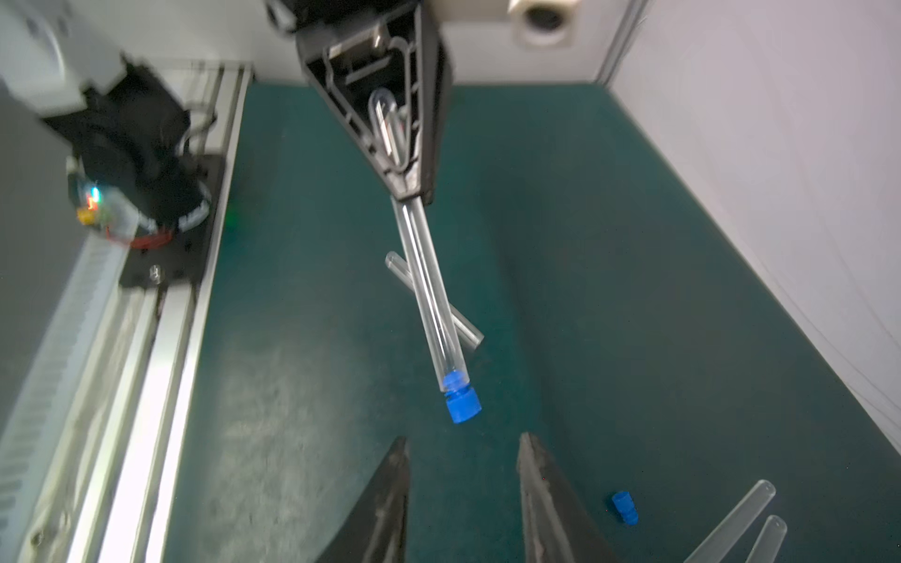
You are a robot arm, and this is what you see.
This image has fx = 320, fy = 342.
Q: what's the in-plane offset to the held tube located at (429,292) from the tool tip's line
(in mm)
A: Left 16 mm / up 13 mm.
Q: Where along the depth axis is the held tube located at (429,292), counting from the camera, in mm?
A: About 152 mm.
